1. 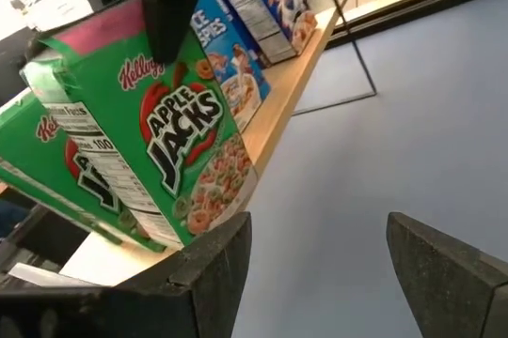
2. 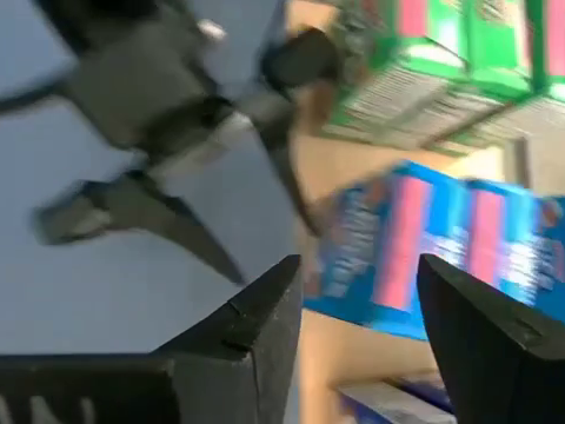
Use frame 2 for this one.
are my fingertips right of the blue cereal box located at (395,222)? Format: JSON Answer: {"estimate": false}
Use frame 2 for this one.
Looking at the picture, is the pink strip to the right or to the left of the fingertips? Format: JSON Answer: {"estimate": "right"}
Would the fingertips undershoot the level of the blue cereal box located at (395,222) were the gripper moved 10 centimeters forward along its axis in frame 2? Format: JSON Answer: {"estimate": false}
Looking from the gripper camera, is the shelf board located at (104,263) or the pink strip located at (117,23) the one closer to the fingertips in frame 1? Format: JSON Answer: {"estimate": "pink strip"}
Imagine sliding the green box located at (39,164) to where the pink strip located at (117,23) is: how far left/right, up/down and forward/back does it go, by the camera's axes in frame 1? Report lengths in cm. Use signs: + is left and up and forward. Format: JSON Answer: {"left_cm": -6, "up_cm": 6, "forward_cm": -3}
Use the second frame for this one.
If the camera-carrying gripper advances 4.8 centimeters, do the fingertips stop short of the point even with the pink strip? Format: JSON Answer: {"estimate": true}
